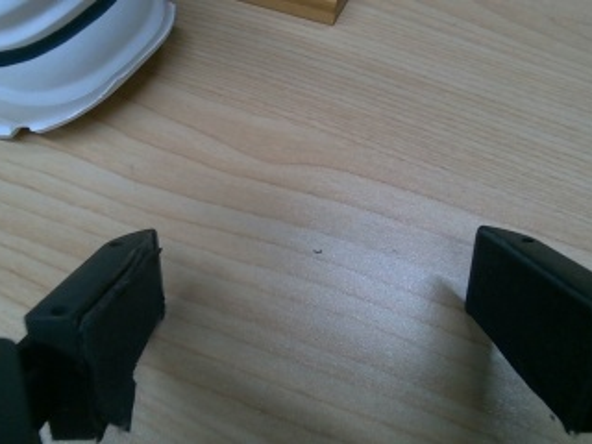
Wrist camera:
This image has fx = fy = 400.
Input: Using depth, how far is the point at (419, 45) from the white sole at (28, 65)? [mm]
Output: Around 129 mm.
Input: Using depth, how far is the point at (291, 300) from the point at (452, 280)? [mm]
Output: Around 43 mm.
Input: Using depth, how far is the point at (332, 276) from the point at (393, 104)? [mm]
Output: Around 66 mm.
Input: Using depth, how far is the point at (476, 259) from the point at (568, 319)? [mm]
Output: Around 23 mm.
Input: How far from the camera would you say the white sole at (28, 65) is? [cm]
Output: The depth is 10.5 cm.
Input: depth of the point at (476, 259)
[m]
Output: Depth: 0.086 m.
